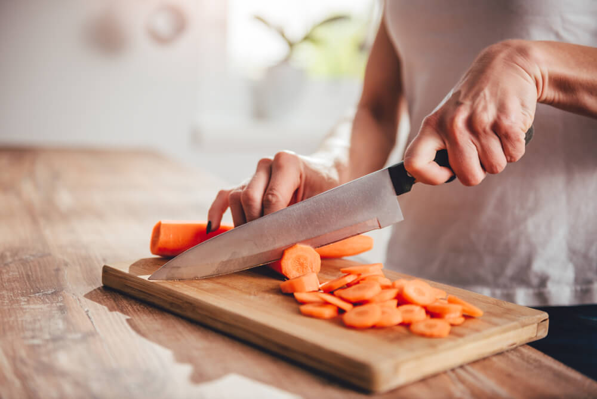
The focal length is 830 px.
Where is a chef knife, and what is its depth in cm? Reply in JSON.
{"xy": [301, 224], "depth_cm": 66.4}
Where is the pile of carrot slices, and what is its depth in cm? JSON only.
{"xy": [380, 301], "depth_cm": 58.6}
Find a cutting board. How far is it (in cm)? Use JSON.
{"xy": [329, 338], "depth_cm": 55.0}
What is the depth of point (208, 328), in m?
0.601
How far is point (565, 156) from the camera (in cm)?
73.2
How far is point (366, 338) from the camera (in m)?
0.554
